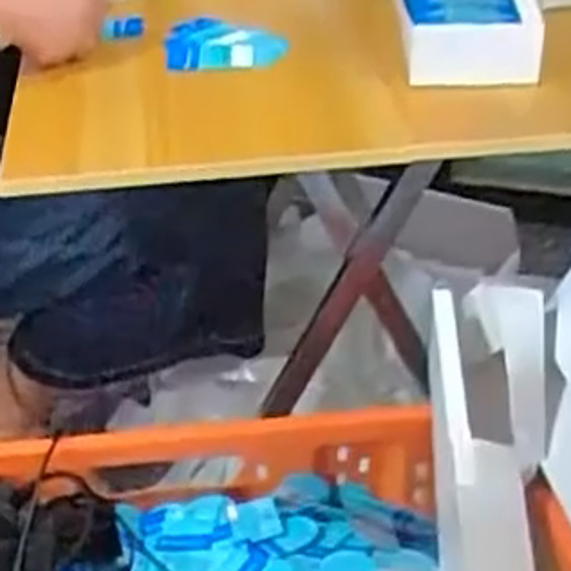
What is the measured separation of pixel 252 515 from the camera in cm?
90.3

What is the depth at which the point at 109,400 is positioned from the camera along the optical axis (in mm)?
1210

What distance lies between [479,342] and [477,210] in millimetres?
656

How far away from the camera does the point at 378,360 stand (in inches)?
43.93

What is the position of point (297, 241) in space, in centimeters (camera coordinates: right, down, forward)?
(1.3, -5.1, 122.1)

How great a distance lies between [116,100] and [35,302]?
0.637 ft

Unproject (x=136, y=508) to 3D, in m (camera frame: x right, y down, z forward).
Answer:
(-0.129, 0.192, 0.908)

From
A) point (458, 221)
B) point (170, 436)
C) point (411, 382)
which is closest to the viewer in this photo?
point (170, 436)

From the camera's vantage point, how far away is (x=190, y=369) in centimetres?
118.9

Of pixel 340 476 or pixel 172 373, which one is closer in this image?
pixel 340 476

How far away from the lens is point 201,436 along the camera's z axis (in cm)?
88.6

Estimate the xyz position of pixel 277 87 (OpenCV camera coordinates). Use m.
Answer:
(-0.007, -0.166, 0.890)

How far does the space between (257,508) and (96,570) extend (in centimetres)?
14.4

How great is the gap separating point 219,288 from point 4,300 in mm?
194

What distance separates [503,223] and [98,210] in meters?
0.756

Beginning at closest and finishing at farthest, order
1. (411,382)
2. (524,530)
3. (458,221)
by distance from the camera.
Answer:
(524,530), (411,382), (458,221)

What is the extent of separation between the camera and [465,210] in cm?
148.3

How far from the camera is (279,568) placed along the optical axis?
85.7 centimetres

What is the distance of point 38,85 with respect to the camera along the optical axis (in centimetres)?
90.0

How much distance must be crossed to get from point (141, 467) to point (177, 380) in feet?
0.956

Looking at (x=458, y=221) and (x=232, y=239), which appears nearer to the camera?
(x=232, y=239)

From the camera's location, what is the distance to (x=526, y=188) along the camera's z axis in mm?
1568

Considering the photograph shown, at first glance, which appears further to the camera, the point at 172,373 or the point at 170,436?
the point at 172,373
